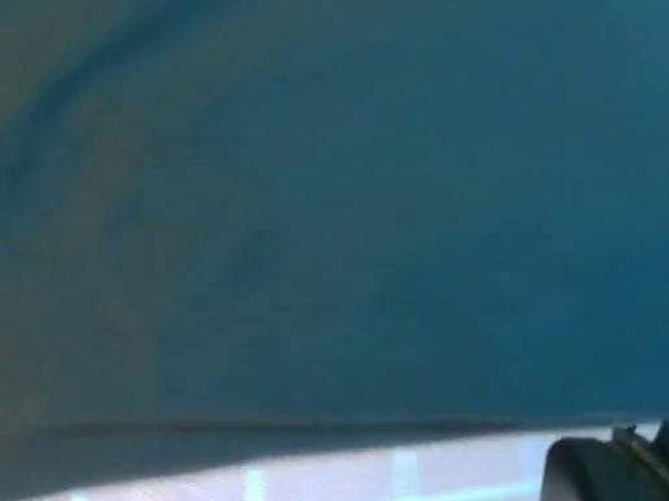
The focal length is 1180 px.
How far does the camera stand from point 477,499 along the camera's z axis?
34.7 cm

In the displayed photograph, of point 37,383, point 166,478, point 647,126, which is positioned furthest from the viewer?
point 647,126

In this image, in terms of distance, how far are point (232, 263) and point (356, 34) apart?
63mm

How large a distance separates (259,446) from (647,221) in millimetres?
129

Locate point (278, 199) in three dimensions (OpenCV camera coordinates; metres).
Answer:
(-0.013, -0.011, 0.266)

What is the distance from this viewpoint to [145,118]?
0.801ft

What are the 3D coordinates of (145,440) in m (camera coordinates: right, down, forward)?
(-0.042, 0.043, 0.262)

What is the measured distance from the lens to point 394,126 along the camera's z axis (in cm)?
28.7

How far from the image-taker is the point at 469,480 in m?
0.345

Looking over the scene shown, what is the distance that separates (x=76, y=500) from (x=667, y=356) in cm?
17.7

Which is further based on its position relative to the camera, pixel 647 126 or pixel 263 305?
pixel 647 126

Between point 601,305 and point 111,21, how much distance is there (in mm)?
164

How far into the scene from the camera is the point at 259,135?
0.262m

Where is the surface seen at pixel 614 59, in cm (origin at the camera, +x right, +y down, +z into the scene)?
(7.4, -5.1, 32.7)

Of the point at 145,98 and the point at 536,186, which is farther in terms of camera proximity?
the point at 536,186

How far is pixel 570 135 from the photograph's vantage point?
1.053ft

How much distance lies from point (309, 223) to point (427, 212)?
0.036 m

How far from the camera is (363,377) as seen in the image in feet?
0.927

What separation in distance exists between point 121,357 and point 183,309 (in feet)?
0.057

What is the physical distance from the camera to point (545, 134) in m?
0.316

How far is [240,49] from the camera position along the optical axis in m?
0.257

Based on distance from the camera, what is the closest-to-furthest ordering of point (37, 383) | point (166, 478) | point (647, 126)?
point (37, 383), point (166, 478), point (647, 126)

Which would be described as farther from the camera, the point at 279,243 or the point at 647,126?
the point at 647,126
